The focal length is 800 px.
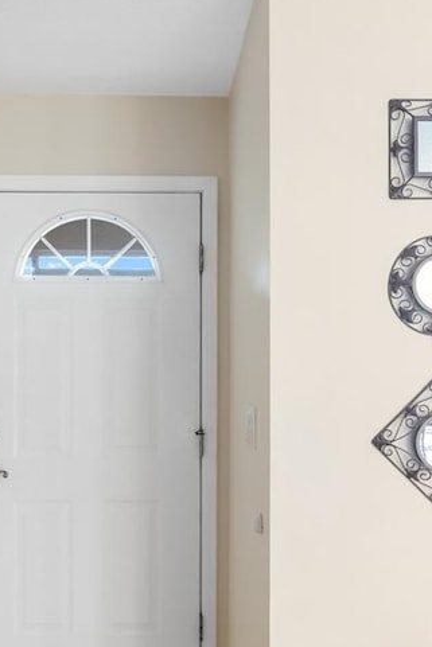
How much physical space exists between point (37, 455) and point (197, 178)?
50.5 inches

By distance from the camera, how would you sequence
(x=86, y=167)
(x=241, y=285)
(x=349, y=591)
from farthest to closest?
(x=86, y=167) → (x=241, y=285) → (x=349, y=591)

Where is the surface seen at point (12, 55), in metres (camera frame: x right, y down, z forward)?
(-0.71, -0.93, 2.79)

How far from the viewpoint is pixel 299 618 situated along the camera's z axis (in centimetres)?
199

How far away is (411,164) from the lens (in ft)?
6.74

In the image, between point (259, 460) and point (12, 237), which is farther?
point (12, 237)

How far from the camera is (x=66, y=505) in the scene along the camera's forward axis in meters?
3.14

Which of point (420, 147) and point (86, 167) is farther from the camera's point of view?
point (86, 167)

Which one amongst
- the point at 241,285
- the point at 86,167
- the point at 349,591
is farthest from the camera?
the point at 86,167

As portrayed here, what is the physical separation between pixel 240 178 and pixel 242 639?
1.55 meters

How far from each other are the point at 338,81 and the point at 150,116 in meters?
1.33

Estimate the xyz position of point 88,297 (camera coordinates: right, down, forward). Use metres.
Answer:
(-0.51, -0.10, 3.19)

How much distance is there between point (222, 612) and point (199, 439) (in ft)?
2.28

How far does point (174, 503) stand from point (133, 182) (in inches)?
51.1

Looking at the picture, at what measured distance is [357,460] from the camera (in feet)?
6.61

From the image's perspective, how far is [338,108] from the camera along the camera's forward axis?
205 cm

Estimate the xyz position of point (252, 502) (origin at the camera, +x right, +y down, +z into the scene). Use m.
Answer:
(0.11, 0.54, 2.38)

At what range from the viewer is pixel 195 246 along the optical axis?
323 centimetres

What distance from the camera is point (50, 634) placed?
311 cm

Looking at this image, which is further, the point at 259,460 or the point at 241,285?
the point at 241,285

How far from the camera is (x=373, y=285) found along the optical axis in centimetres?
204

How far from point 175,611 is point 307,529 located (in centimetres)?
136

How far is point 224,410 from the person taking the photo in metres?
3.18
